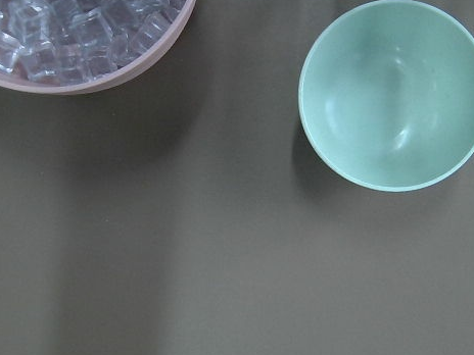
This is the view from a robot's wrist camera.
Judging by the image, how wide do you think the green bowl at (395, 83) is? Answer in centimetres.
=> Roughly 13.6cm.
